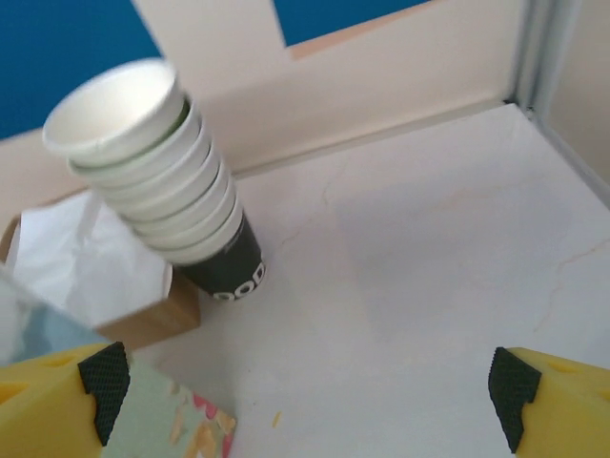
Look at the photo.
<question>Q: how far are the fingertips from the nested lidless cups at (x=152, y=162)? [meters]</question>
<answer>approx. 0.174 m</answer>
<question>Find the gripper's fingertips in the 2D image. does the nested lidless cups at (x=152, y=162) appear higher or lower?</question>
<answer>higher</answer>
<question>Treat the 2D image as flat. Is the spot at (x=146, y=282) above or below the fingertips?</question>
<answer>above</answer>
